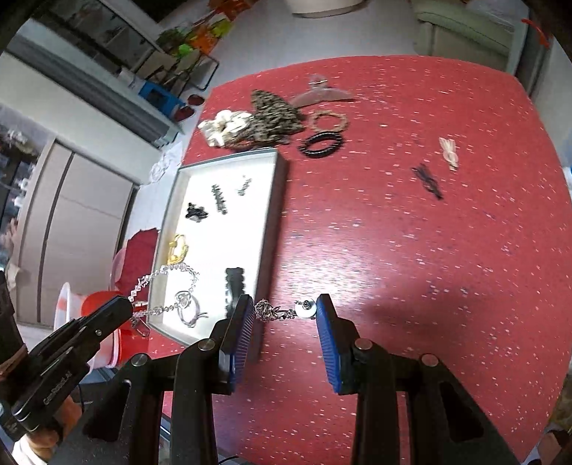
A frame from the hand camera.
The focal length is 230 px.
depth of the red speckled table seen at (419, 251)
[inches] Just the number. 9.2
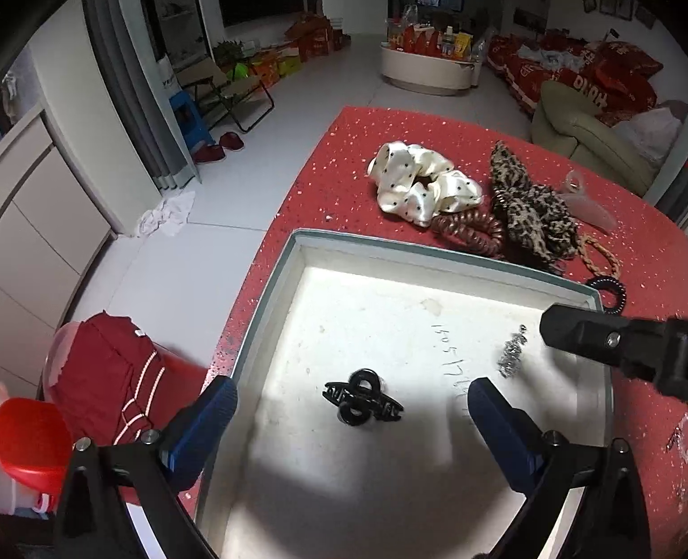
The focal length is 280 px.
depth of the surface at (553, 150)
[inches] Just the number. 31.4
